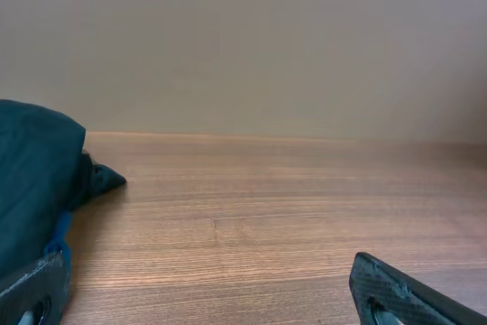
Prompt: Estimate how far the black garment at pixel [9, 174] sits to the left or right of the gripper tips.
(1) right 8 inches
(2) left 8 inches
Response: (2) left 8 inches

Prompt: how far till the fingertips are even with the black garment
(1) 5 inches
(2) 11 inches
(3) 7 inches
(4) 16 inches
Response: (3) 7 inches

